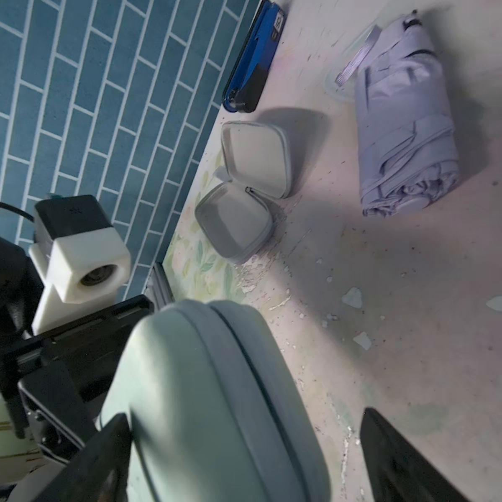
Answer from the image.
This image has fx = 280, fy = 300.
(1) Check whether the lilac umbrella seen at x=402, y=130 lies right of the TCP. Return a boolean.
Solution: True
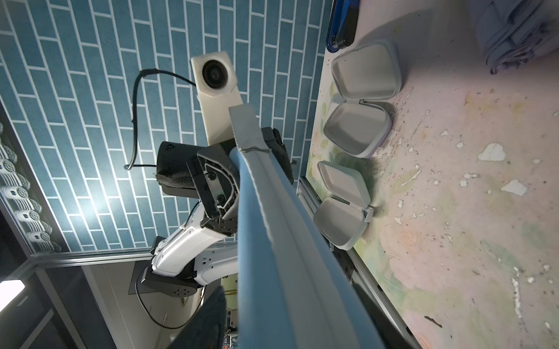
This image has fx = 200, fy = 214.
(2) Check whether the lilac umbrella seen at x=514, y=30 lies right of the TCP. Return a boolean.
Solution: True
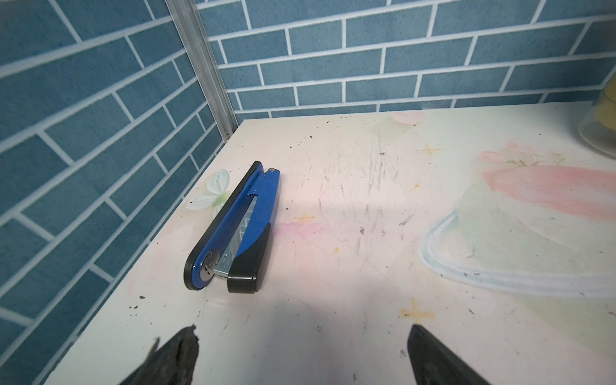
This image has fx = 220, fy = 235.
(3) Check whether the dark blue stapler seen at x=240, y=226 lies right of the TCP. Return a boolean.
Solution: False
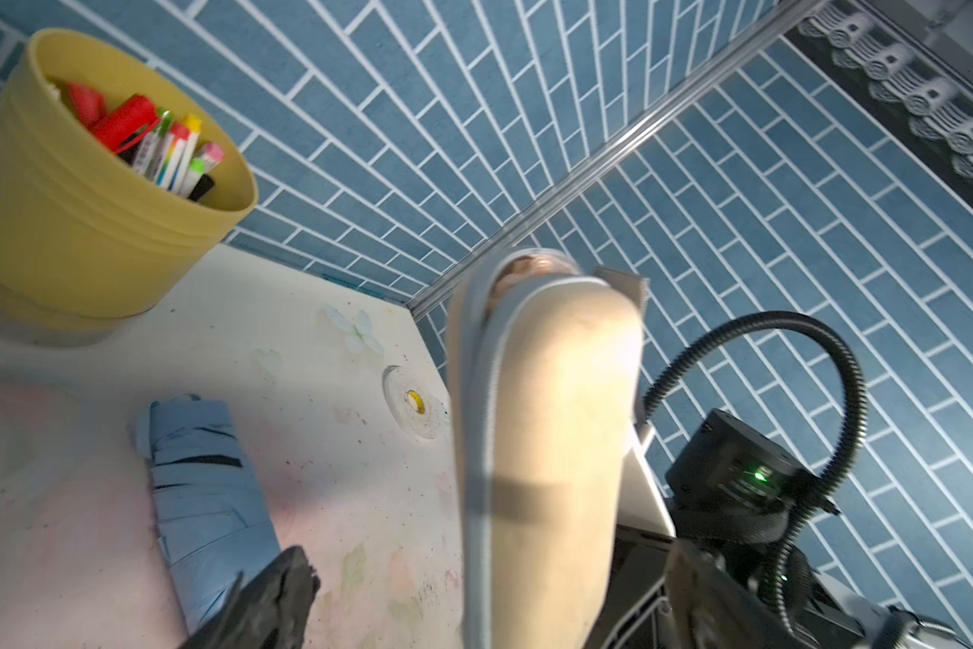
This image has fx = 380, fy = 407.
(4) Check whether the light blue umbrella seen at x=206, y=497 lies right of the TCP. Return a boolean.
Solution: False
